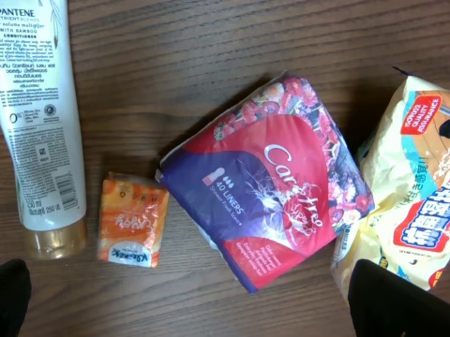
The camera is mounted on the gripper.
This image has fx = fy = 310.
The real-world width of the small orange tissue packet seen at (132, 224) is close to 0.052 m.
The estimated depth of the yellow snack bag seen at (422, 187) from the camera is 0.217 m.
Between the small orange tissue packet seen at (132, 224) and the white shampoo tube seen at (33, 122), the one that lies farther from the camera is the small orange tissue packet.
